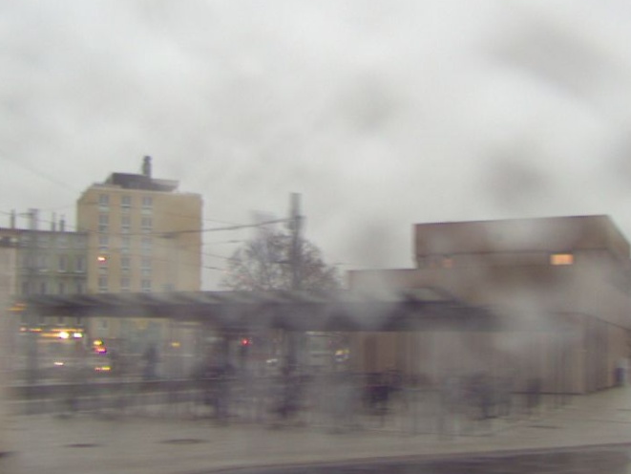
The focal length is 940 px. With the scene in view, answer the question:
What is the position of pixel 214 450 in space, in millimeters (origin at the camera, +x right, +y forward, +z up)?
(-1342, 12225, -2717)

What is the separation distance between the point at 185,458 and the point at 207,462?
38 cm

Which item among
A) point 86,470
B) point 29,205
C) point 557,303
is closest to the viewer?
point 86,470

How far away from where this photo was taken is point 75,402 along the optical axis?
19492mm

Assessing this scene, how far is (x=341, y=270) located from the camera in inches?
1491

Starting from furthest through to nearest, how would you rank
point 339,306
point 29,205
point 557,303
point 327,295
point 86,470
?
point 29,205 → point 557,303 → point 339,306 → point 327,295 → point 86,470

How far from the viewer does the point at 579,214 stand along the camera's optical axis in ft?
143

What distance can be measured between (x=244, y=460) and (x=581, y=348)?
27653 millimetres

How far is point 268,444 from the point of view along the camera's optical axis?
13.5 meters

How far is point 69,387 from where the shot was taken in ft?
64.3

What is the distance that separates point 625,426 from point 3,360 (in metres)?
11.3

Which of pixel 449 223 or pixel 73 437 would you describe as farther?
pixel 449 223

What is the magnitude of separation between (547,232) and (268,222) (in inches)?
1308

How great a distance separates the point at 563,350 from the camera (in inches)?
1355

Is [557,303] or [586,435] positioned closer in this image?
[586,435]

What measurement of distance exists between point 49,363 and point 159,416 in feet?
124

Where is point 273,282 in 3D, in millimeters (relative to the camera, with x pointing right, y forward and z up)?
(-577, 12560, -593)

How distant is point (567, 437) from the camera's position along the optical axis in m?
15.2

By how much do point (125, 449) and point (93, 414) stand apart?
20.1 ft

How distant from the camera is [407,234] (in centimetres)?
4665

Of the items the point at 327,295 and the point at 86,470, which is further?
the point at 327,295

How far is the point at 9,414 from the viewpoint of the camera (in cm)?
1275

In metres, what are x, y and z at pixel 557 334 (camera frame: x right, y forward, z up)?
(8.78, 34.51, -3.45)
